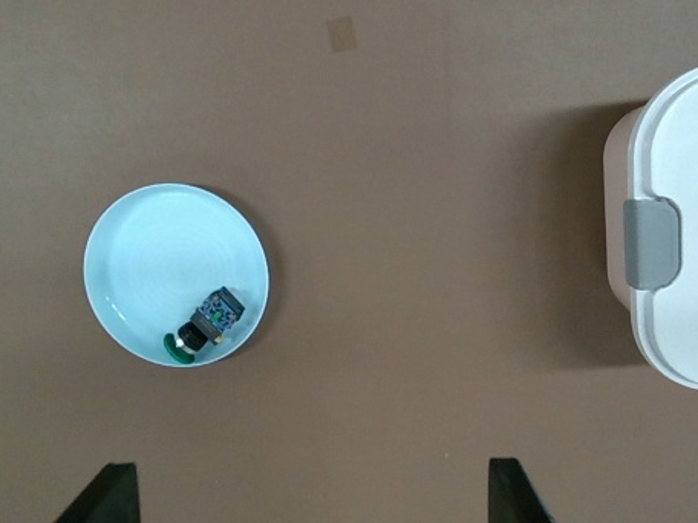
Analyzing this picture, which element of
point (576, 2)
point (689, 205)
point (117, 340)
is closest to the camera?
point (689, 205)

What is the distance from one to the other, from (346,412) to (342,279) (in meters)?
0.141

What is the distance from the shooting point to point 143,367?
62.2cm

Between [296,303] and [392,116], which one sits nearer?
[392,116]

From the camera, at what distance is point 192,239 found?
0.588 m

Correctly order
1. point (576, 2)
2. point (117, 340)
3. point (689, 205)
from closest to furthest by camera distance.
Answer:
point (689, 205) → point (576, 2) → point (117, 340)

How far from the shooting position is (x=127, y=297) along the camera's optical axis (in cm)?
60.5

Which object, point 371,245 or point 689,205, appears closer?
point 689,205

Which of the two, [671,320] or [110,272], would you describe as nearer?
[671,320]

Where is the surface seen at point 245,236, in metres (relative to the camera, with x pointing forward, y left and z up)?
(0.580, 0.101, 0.025)

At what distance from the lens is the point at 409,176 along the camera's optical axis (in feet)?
1.848

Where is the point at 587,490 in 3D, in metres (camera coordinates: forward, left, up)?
(0.617, -0.248, -0.238)

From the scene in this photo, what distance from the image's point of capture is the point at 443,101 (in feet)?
1.795

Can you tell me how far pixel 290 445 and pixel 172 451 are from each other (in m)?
0.128

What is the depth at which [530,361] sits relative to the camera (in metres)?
0.592

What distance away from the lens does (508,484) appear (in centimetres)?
13.3

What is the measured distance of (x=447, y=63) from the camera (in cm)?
54.0

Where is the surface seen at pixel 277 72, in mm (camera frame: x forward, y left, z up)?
(552, 67, 177)

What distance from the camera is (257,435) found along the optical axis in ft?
2.063

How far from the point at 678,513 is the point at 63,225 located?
0.698 m

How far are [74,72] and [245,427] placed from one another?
394 mm

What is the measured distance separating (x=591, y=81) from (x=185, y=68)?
0.377 m

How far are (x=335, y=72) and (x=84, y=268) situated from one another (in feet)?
1.017
